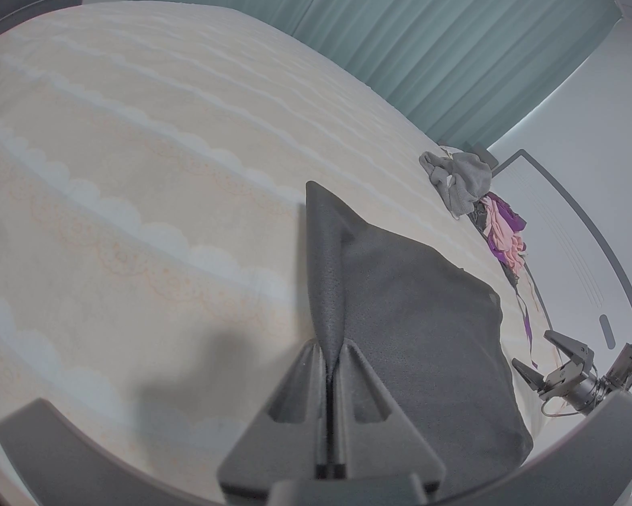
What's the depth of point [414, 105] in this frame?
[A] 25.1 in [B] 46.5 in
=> [B] 46.5 in
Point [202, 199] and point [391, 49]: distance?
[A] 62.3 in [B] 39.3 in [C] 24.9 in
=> [A] 62.3 in
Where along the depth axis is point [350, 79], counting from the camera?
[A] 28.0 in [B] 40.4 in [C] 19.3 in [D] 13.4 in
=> [A] 28.0 in
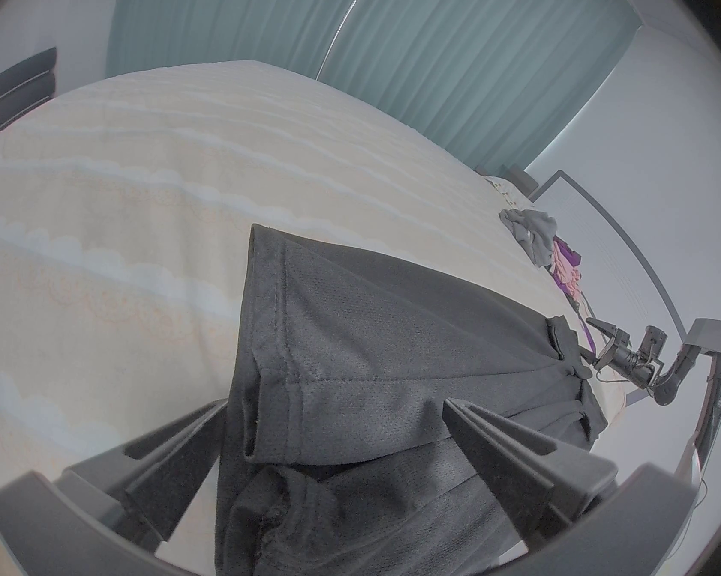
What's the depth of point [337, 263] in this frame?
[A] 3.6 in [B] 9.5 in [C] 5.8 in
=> [C] 5.8 in
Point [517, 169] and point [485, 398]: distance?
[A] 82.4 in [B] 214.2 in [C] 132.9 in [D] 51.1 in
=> [A] 82.4 in
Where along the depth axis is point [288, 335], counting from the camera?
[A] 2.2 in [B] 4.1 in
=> [B] 4.1 in
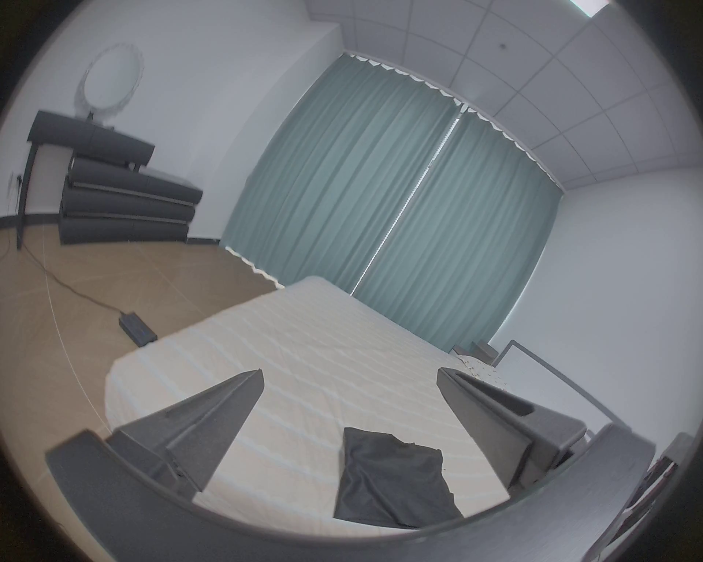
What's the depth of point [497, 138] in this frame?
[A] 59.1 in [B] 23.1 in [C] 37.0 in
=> [A] 59.1 in
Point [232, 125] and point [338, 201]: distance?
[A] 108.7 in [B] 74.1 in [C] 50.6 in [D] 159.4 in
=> [C] 50.6 in
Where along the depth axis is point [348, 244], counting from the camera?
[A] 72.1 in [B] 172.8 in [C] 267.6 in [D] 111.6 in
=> [A] 72.1 in
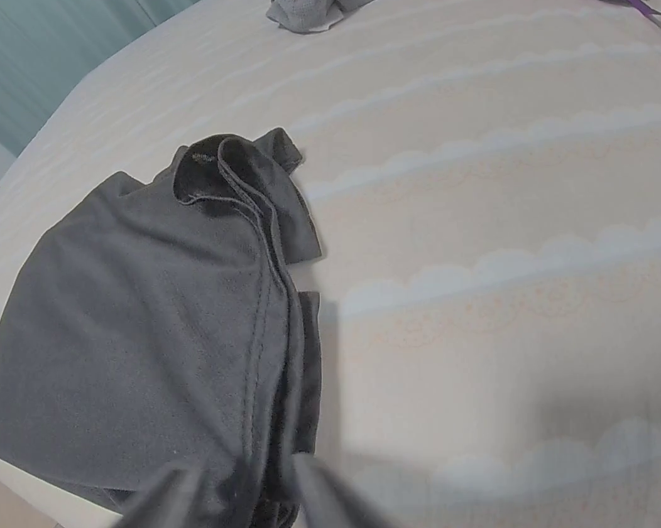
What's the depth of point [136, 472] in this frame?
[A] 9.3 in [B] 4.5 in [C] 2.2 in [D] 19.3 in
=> [B] 4.5 in
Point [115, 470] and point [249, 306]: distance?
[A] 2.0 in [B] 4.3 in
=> [B] 4.3 in
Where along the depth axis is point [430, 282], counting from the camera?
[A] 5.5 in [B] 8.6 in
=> [A] 5.5 in
